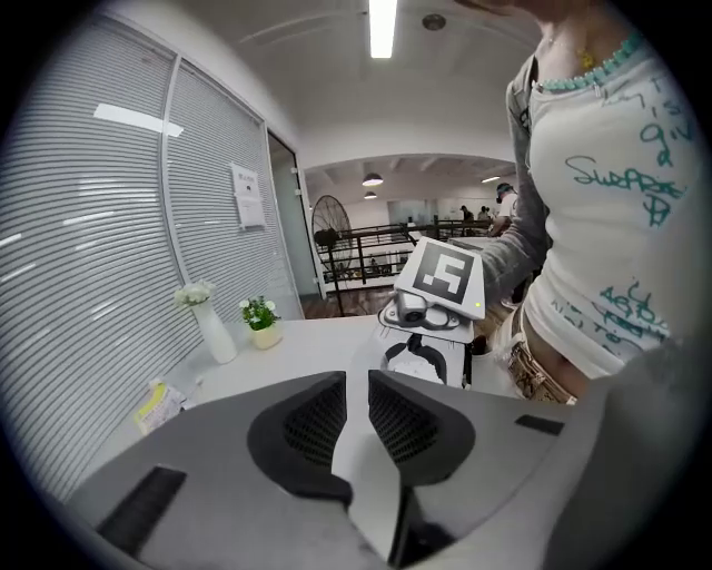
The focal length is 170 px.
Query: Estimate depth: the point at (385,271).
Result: ~3.231 m
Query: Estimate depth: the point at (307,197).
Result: ~2.424 m
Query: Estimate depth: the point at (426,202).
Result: ~3.505 m
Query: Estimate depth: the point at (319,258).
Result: ~2.706 m
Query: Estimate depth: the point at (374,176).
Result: ~3.372 m
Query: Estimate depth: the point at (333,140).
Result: ~2.100 m
